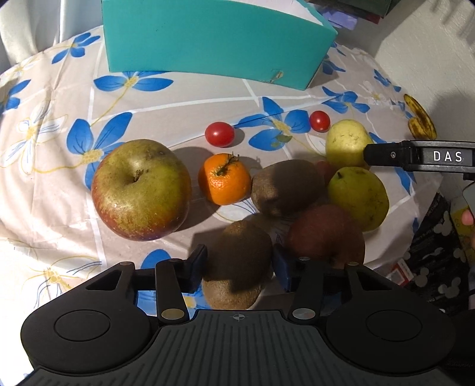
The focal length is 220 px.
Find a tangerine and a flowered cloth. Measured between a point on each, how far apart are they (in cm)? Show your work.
Tangerine: at (223, 177), depth ≈ 16.1 cm
Flowered cloth: at (68, 111), depth ≈ 19.2 cm
Offset in the image plane ≈ 20.9 cm
Depth offset = 19.2 - 16.1 = 3.1 cm
Distance = sqrt(offset in the image plane^2 + depth offset^2) = sqrt(20.9^2 + 3.1^2) = 21.1 cm
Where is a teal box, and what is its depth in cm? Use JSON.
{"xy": [228, 38], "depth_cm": 21.3}
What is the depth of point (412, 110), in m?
0.42
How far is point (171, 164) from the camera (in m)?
0.13
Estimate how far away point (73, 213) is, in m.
0.15
